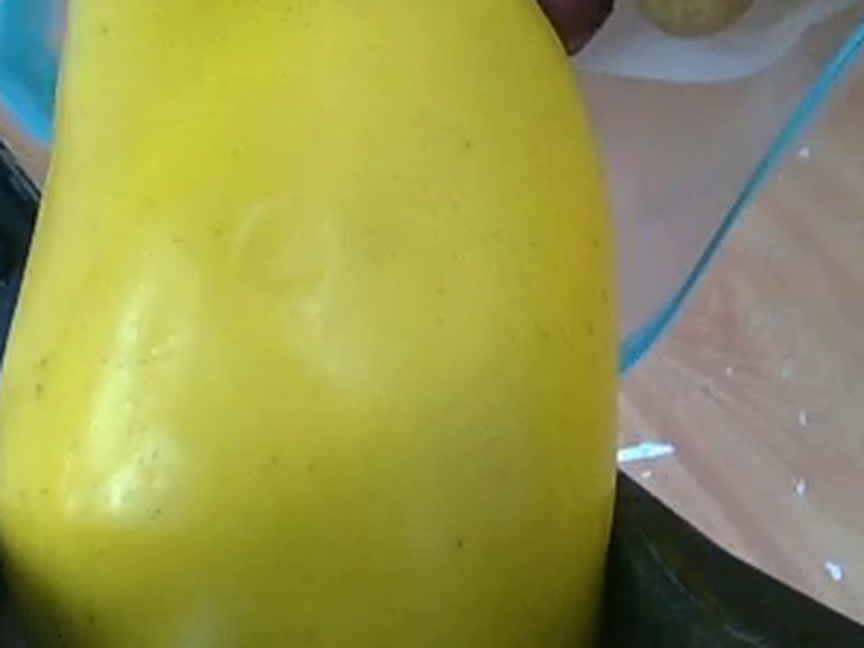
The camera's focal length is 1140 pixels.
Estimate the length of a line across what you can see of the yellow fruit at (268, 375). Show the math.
Physical span: about 6.1 cm
Endpoints: (9, 341), (613, 421)
Apparent span = sqrt((613 - 9)^2 + (421 - 341)^2) = 609 px
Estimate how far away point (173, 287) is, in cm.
10.1
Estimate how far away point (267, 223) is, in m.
0.101
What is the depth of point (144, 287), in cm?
10.2
